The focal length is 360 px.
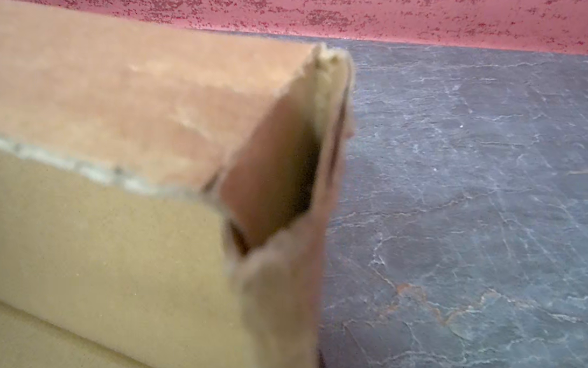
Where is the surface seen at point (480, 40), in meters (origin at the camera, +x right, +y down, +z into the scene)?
(0.224, -0.163, 0.433)

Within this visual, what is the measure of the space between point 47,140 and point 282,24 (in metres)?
0.430

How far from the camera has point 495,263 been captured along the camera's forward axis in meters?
0.227

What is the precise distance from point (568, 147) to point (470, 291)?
17.0 centimetres

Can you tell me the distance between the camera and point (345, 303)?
208mm

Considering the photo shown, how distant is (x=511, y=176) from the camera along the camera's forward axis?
0.274 metres

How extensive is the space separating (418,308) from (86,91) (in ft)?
0.640

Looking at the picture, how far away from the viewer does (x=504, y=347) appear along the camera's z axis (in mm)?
194

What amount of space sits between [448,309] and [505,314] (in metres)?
0.031

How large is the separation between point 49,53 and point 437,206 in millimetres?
239

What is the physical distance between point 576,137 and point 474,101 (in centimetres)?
8.3

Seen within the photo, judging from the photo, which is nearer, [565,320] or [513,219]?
[565,320]

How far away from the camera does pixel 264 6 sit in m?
0.432

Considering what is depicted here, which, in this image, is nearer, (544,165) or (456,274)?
(456,274)

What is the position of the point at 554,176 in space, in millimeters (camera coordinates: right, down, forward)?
(195, -6, 276)

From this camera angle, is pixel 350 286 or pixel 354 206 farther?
pixel 354 206

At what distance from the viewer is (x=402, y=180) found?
0.270 metres

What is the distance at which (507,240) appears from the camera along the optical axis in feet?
0.780

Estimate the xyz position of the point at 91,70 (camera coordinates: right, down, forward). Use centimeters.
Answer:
(-4.0, -2.1, 7.0)

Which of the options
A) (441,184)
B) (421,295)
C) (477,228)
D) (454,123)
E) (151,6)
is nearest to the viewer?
(421,295)

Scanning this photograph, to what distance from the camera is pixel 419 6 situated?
41.2 centimetres

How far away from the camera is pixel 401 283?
0.711ft

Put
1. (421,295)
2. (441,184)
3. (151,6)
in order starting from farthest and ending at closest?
(151,6), (441,184), (421,295)
